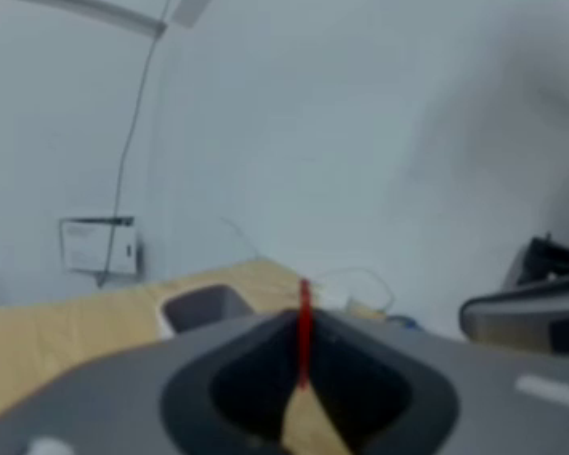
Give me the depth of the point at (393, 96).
Approx. 34.6 centimeters

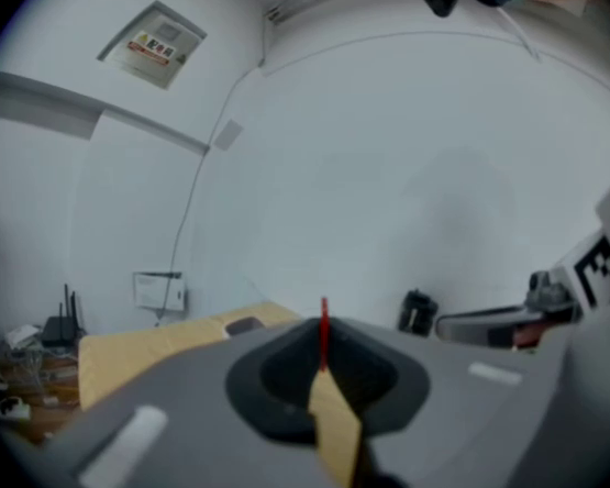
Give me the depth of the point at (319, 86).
Approx. 60.1 centimeters

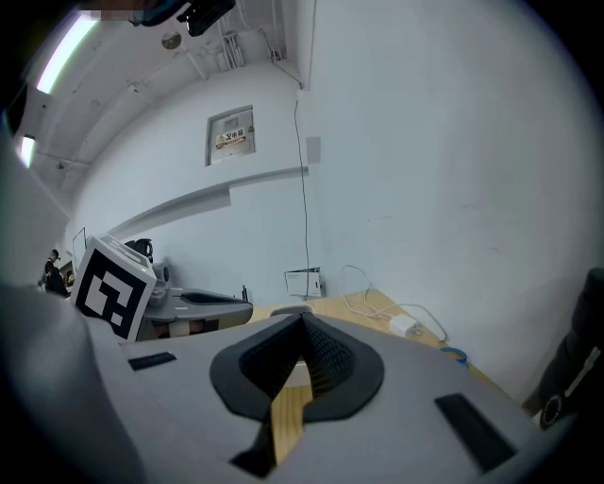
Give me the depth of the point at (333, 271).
Approx. 107.4 centimeters

